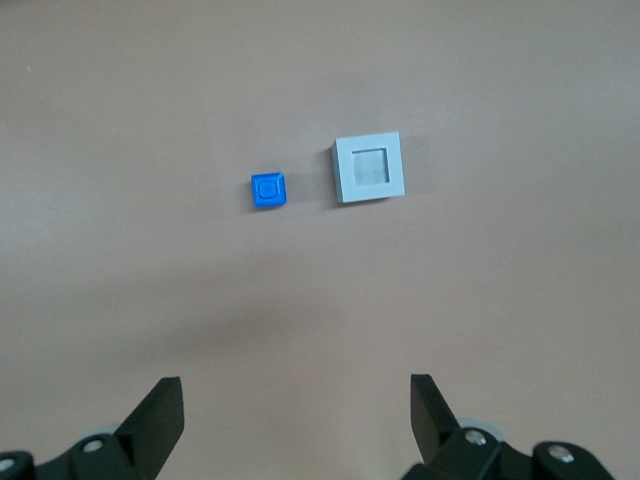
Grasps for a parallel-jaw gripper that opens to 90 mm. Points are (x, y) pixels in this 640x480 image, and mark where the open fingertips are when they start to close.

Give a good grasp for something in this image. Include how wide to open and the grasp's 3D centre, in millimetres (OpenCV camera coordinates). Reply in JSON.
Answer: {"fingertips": [[247, 192], [292, 188]], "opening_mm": 68, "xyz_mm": [-83, -76, 584]}

